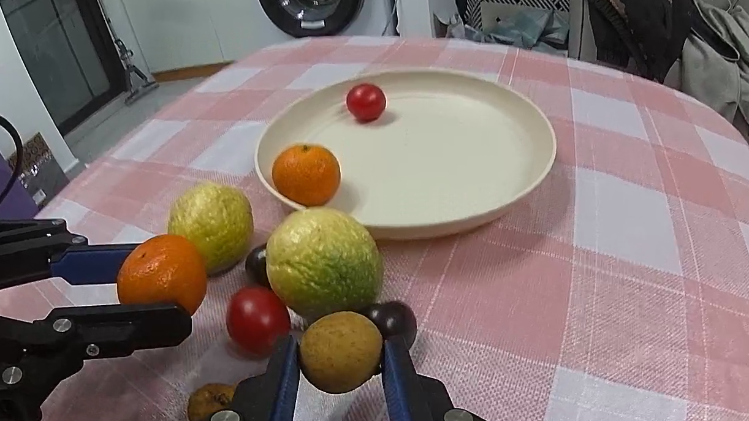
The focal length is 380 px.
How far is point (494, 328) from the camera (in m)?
0.154
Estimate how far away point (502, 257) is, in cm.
17.9
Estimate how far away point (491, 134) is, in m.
0.243
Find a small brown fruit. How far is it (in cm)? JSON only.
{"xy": [340, 352], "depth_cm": 11.3}
